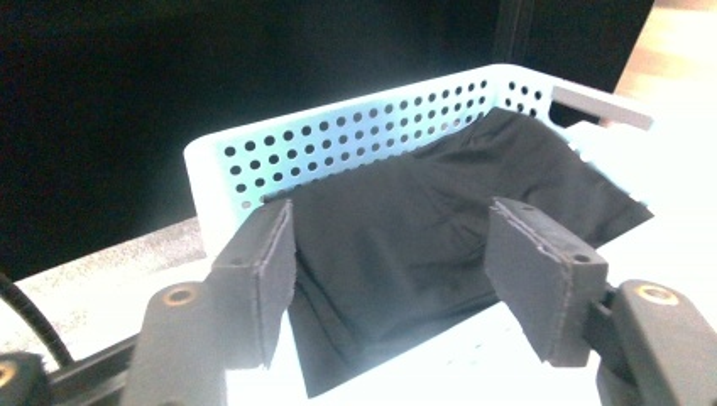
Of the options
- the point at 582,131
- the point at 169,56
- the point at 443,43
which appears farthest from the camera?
the point at 443,43

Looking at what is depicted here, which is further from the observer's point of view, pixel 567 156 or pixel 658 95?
pixel 658 95

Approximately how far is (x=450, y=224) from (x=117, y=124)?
0.936 m

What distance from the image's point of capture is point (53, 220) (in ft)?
3.213

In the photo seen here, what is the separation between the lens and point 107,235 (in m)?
1.075

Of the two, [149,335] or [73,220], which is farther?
[73,220]

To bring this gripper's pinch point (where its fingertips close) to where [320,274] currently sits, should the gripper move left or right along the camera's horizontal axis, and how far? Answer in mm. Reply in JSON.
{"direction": "left", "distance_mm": 32}

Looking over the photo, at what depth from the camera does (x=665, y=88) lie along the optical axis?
119.6cm

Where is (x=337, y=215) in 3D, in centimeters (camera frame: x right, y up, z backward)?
(-1.5, -1.0, -26.8)

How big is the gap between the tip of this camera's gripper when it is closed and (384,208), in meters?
0.162

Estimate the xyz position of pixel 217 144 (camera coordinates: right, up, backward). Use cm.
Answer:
(-10.1, 4.1, -26.3)

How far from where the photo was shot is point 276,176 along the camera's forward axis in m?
0.297

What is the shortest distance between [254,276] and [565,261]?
0.062 m

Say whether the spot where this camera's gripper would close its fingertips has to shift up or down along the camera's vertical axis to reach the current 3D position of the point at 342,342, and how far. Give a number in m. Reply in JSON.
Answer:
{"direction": "down", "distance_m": 0.068}

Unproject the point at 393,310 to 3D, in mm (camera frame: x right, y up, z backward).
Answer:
(20, -60, -206)

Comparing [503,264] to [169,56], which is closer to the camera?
[503,264]

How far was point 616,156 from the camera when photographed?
269mm

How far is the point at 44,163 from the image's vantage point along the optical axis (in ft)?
2.886

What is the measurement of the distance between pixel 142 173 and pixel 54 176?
19.1 centimetres

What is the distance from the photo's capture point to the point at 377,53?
40.01 inches

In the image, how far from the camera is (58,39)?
75.2cm

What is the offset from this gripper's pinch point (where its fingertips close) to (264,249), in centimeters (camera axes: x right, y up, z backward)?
(-2.9, -0.4, 3.2)

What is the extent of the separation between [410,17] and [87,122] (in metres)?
0.853

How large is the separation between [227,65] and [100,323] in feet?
2.640

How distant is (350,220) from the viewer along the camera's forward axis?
0.264 metres

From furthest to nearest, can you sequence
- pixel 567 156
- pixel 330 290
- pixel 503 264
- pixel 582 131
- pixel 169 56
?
pixel 169 56, pixel 582 131, pixel 567 156, pixel 330 290, pixel 503 264

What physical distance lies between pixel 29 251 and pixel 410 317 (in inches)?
48.41
